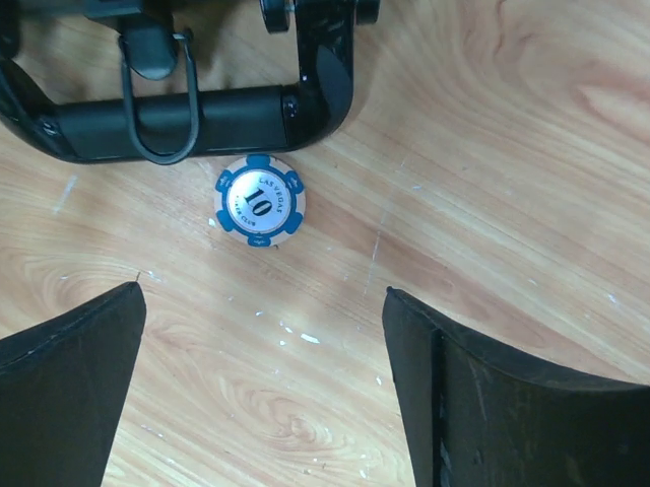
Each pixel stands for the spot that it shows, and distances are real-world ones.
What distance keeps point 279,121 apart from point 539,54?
0.100 metres

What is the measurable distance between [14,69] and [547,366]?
0.602 ft

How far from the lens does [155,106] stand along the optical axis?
0.156 meters

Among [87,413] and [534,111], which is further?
[534,111]

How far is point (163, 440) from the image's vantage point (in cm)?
22.2

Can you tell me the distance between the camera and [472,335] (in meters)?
0.102

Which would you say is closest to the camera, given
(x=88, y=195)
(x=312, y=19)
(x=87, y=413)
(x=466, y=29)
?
(x=87, y=413)

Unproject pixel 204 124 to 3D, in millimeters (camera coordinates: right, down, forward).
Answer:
(-45, -44, 157)

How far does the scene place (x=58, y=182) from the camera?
0.615 feet

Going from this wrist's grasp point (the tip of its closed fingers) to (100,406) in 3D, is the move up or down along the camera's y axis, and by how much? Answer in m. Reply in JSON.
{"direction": "down", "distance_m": 0.025}

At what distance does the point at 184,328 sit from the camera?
20.4 centimetres

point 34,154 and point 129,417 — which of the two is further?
point 129,417

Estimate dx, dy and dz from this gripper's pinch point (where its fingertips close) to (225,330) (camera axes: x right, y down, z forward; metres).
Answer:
(-0.026, 0.024, 0.056)

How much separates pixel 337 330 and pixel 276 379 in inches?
1.58

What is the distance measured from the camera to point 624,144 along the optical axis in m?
0.177

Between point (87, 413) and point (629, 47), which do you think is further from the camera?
point (629, 47)

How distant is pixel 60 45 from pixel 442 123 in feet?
0.532

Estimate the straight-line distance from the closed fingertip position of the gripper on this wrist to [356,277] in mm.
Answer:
59

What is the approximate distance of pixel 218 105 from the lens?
15.6cm

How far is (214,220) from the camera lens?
190 mm

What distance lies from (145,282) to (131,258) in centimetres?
1.3

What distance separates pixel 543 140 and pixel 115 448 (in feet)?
0.834

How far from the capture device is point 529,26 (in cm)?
16.7

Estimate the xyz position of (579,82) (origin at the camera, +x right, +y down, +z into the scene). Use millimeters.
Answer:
(94, -60, 172)

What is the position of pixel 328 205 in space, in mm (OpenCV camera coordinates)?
(1, -16, 187)

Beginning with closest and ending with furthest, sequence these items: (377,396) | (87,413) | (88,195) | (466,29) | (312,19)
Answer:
(87,413) < (312,19) < (466,29) < (88,195) < (377,396)

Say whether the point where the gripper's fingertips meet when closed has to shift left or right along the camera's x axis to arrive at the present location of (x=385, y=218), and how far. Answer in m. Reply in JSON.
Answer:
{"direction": "right", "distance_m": 0.047}
